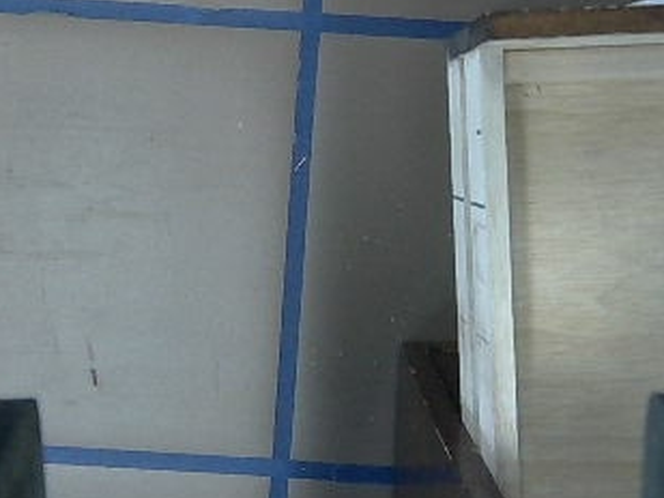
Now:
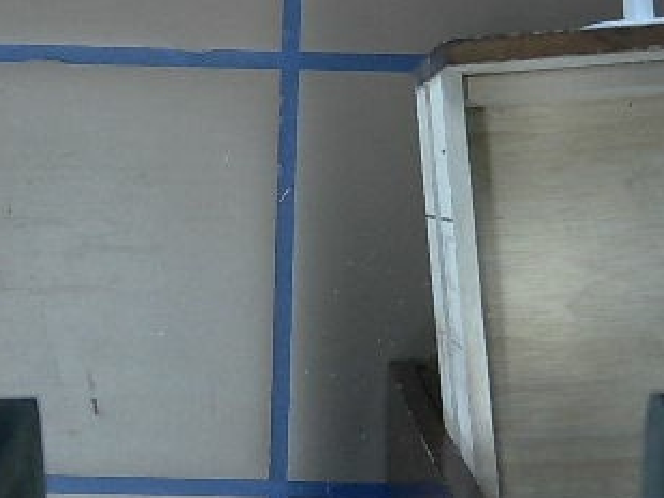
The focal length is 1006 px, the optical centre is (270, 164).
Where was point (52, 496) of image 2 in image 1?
[49, 475]
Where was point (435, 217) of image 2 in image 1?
[463, 200]
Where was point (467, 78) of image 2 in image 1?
[508, 53]
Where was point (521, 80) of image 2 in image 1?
[563, 57]
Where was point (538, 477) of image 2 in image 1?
[558, 477]
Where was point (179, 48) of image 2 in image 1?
[194, 5]
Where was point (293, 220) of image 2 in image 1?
[307, 191]
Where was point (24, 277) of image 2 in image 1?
[24, 241]
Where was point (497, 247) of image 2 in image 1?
[527, 234]
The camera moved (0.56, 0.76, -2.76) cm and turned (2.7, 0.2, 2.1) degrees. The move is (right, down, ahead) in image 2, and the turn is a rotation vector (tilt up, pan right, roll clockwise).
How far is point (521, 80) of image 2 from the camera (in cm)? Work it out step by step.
Same point in image 1: (563, 57)
Lens distortion: small
With the camera's turn undone = (563, 57) rotated by (-2.7, -0.2, -2.1) degrees = (555, 94)
Parallax in x = 555 - 521 = 34 px
Pixels from centre = 555 - 270 = 285 px
Depth = (focal length * move right - pixels from centre * move ahead) / parallax = (1006 * 0.56 - 285 * (-2.76)) / 34 = (563.36 - (-786.6)) / 34 = 1349.96 / 34 = 39.7 cm
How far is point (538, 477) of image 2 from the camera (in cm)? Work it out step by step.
Same point in image 1: (558, 477)
Lens distortion: small
With the camera's turn undone = (558, 477) rotated by (-2.7, -0.2, -2.1) degrees = (571, 519)
Parallax in y = 519 - 477 = 42 px
Pixels from centre = 519 - 164 = 355 px
Depth = (focal length * move down - pixels from centre * move ahead) / parallax = (1006 * 0.76 - 355 * (-2.76)) / 42 = (764.56 - (-979.8)) / 42 = 1744.36 / 42 = 41.5 cm
